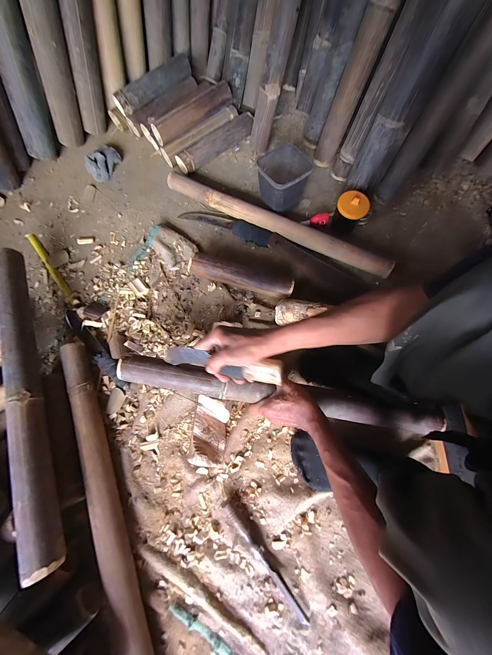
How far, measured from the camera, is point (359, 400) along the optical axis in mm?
483

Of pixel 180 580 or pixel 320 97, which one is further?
pixel 320 97

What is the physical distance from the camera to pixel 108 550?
1.426 feet

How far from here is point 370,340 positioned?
0.371 metres

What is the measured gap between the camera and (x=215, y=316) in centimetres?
61.1

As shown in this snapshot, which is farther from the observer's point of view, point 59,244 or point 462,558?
point 59,244

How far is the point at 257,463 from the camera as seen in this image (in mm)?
514

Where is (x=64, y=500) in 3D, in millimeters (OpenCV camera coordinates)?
(-338, 323, 448)

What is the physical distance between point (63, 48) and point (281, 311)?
2.835 ft

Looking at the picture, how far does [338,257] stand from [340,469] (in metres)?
0.489

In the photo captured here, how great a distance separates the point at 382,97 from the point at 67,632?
1.204 m

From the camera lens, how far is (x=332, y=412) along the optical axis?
0.477 meters

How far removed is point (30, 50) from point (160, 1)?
1.283ft

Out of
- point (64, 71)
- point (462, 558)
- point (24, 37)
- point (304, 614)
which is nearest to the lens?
point (462, 558)

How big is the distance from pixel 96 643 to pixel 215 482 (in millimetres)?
315

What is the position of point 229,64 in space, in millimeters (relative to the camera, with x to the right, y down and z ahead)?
(-50, -807, 736)

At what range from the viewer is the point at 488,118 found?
2.067ft

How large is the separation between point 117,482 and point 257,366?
401 mm

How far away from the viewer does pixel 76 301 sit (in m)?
0.629

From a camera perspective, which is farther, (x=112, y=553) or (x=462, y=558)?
(x=112, y=553)

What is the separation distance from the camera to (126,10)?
65.7 centimetres

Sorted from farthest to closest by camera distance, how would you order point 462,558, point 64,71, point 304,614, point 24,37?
point 64,71 > point 24,37 > point 304,614 > point 462,558

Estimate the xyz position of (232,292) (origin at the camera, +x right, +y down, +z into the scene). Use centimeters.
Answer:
(-3.5, -9.3, 63.5)
